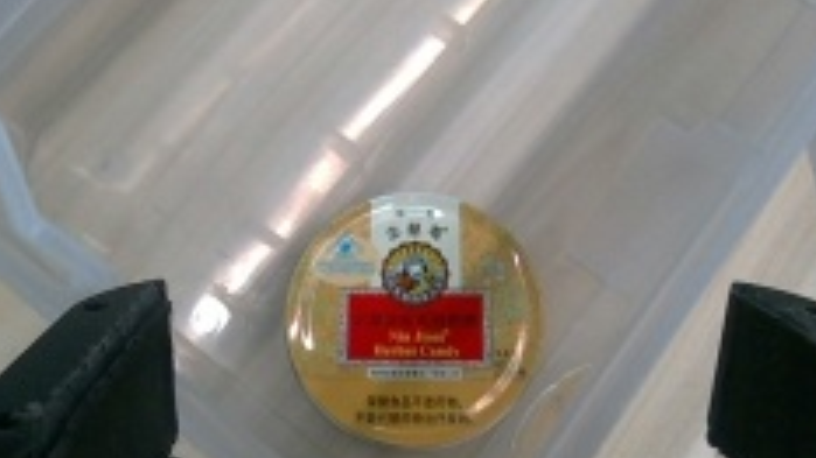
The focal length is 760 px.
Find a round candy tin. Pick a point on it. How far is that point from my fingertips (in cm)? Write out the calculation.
Where the fingertips would meet: pixel (443, 330), depth: about 11.4 cm
Round candy tin: pixel (411, 305), depth: about 20.3 cm
Forward = object depth - fingertip depth = 20.3 - 11.4 = 8.9 cm
Right of the fingertips: about -0.1 cm
Down from the fingertips: about -0.1 cm
Straight-line distance = sqrt(forward^2 + right^2 + down^2) = sqrt(8.9^2 + (-0.1)^2 + (-0.1)^2) = 8.9 cm
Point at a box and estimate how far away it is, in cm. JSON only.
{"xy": [145, 57], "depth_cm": 25.3}
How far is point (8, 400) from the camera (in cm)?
6.9
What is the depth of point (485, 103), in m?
0.246
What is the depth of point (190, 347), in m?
0.231
